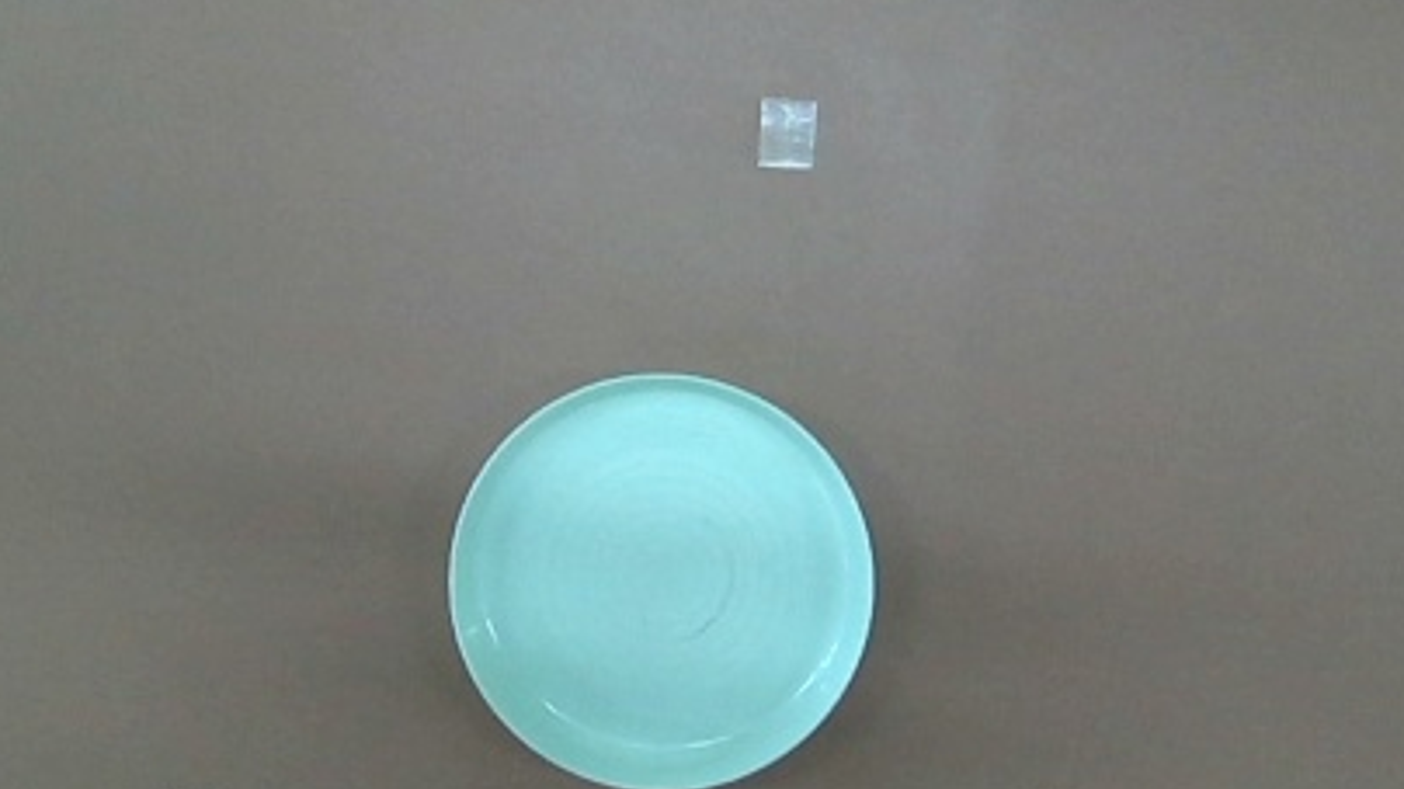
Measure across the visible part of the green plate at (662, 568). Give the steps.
Physical size ~ 18.5 cm
Opposite edges: (450, 583), (870, 583)
Apparent size = 870 - 450 = 420 px
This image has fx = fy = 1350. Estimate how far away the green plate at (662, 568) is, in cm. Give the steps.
Distance from the camera = focal length * physical size / apparent size = 1350 * 18.5 / 420 = 59.5 cm
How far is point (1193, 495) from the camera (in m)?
0.597
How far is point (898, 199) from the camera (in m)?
0.592
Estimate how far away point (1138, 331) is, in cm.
59.4
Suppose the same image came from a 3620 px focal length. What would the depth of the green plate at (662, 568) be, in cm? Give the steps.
Distance from the camera = focal length * physical size / apparent size = 3620 * 18.5 / 420 = 159.5 cm
